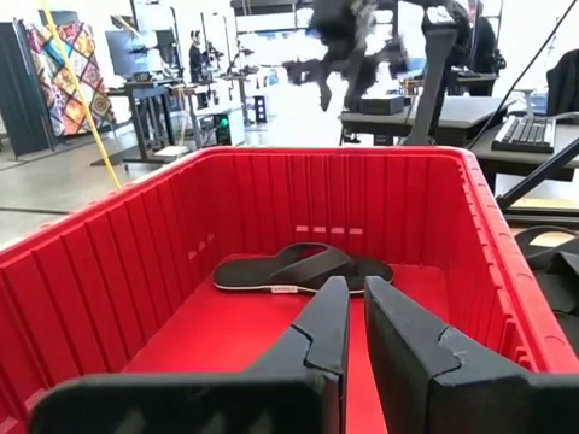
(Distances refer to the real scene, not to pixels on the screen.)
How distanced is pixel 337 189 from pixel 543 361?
18.58 inches

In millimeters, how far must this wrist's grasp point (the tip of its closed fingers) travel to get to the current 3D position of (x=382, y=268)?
517

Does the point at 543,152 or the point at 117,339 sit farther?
the point at 543,152

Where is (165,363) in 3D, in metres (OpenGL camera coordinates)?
(-0.146, -0.175, -0.475)

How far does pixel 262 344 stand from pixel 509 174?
2.690 feet

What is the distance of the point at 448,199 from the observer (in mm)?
548

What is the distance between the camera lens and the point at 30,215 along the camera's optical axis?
3359 millimetres

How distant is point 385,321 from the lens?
3.09 inches

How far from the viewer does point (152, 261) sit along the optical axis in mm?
521

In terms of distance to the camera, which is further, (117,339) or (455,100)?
(455,100)

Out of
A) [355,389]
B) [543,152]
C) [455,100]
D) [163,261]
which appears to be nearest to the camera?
[355,389]

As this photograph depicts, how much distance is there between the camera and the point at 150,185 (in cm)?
51.5

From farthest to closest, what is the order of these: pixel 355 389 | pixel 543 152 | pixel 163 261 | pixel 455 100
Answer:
pixel 455 100 > pixel 543 152 > pixel 163 261 > pixel 355 389

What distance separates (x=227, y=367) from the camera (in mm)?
461

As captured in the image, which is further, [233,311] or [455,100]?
[455,100]

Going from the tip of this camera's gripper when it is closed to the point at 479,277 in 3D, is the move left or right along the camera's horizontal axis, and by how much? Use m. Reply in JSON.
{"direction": "right", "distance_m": 0.134}

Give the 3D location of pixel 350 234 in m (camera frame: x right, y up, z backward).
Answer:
(0.103, -0.030, -0.648)

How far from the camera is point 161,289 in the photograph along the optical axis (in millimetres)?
536

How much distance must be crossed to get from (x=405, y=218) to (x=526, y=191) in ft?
1.043

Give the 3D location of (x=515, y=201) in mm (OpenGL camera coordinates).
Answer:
(456, 30, -752)

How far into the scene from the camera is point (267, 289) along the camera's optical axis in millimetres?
595

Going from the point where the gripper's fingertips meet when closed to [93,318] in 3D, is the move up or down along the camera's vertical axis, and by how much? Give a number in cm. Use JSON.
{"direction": "down", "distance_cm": 9.0}

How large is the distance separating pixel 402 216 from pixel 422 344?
1.866 ft

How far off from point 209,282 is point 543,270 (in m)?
0.505

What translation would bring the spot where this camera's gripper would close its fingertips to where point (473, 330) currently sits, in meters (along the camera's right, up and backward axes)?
(0.136, -0.076, -0.206)

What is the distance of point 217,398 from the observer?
3.5 centimetres

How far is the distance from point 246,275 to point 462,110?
38.20 inches
